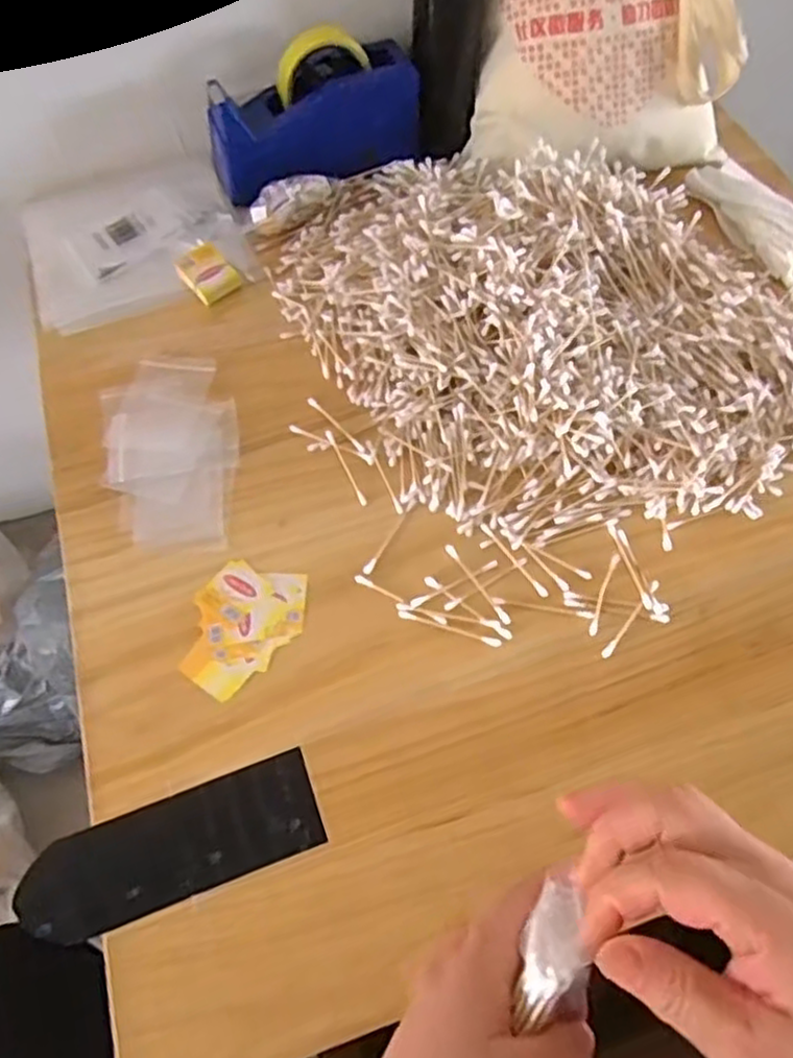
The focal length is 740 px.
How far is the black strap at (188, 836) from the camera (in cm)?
44.7
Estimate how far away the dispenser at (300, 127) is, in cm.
70.9
